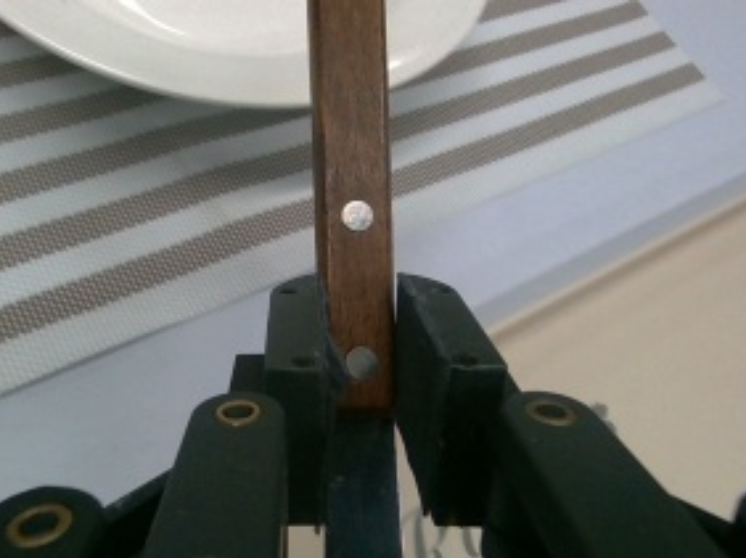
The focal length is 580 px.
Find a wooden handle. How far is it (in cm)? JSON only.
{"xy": [361, 72], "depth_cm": 10.0}
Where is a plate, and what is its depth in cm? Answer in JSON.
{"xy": [202, 56], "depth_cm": 18.8}
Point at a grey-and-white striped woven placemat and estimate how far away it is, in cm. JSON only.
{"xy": [6, 210], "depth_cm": 18.1}
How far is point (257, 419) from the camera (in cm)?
7.1
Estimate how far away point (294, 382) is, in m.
0.076
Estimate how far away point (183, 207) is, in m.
0.195
